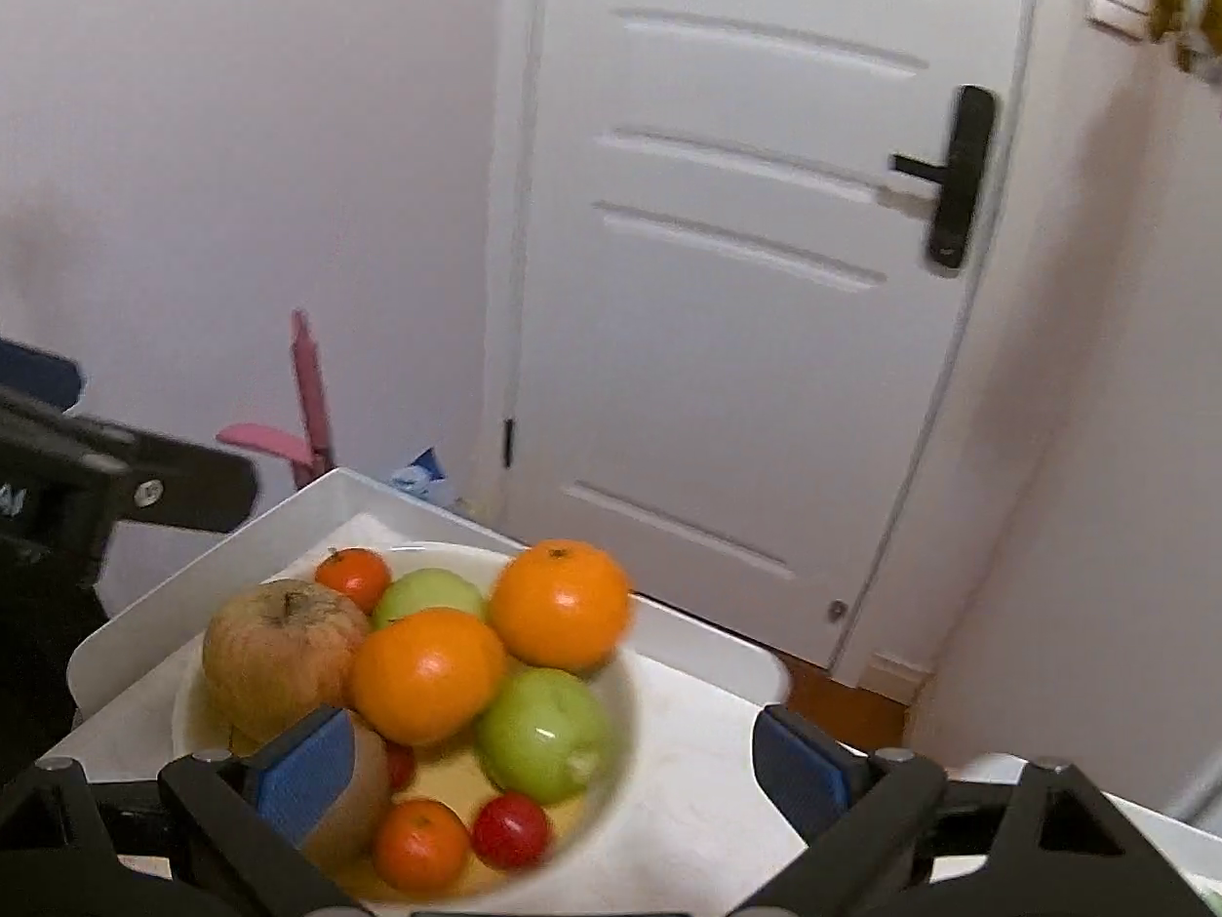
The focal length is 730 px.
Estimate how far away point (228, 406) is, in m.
0.87
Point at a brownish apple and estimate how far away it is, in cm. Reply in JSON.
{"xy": [281, 652], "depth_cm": 25.2}
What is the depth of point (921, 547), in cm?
111.8
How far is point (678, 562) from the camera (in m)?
1.41
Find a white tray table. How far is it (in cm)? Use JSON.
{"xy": [715, 735], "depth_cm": 31.7}
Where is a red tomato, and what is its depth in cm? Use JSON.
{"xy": [510, 829], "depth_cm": 24.2}
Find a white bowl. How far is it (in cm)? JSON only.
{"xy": [622, 725], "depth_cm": 29.3}
